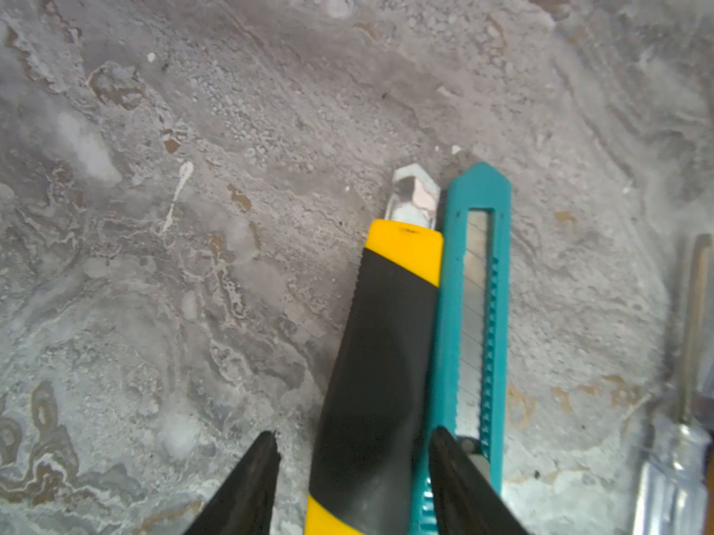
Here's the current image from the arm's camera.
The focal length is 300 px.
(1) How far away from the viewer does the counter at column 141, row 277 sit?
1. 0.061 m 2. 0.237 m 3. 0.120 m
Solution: 3.
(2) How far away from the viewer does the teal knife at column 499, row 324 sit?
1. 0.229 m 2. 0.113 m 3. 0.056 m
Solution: 2.
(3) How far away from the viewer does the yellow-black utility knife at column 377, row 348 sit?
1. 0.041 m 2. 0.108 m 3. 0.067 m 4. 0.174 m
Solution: 2.
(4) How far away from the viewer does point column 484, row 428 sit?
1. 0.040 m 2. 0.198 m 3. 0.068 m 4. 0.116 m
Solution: 4.
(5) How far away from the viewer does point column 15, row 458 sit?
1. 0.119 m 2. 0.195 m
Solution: 1.
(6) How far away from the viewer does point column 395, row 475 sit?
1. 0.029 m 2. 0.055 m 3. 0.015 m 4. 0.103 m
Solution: 4.
